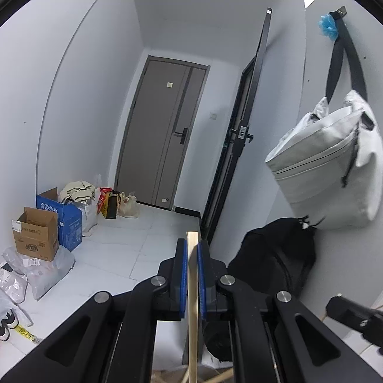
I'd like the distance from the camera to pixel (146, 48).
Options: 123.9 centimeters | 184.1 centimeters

184.1 centimeters

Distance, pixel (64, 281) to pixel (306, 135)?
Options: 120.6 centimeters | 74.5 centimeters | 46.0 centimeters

120.6 centimeters

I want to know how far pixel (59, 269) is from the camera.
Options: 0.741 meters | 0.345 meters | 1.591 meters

0.741 meters

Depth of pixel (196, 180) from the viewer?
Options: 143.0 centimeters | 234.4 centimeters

234.4 centimeters

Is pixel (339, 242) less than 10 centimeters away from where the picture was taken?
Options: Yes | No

No

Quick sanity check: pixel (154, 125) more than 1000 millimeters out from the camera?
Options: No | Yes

Yes

